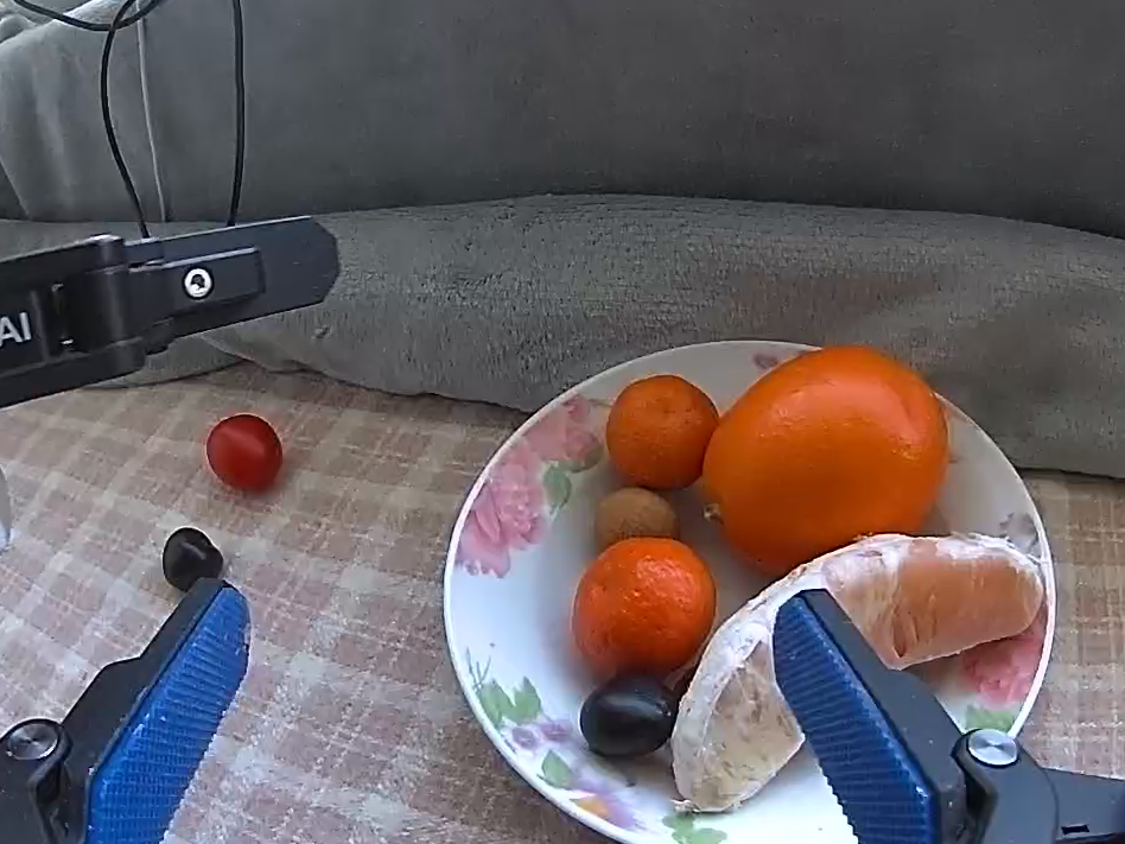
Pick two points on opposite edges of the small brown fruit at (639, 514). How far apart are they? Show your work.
Real size ≈ 2.4 cm
Edge pixels: (594, 523), (672, 508)
Size in the image = √((672 − 594)² + (523 − 508)²) = 79 px
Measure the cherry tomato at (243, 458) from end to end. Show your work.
Real size ≈ 3.3 cm
Edge pixels: (243, 413), (243, 493)
Size in the image = 493 − 413 = 80 px
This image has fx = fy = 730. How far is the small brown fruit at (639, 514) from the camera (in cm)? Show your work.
Depth = focal length × real size ÷ size in the image = 730 × 2.4 ÷ 79 = 22.2 cm
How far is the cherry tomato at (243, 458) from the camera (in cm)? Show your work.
Depth = focal length × real size ÷ size in the image = 730 × 3.3 ÷ 80 = 30.1 cm
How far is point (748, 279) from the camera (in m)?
0.25
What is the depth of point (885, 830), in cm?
6.7
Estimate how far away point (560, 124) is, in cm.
26.2
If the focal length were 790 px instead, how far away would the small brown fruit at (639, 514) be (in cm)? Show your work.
Depth = focal length × real size ÷ size in the image = 790 × 2.4 ÷ 79 = 24.0 cm
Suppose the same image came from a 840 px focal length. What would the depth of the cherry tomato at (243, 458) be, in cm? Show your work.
Depth = focal length × real size ÷ size in the image = 840 × 3.3 ÷ 80 = 34.6 cm
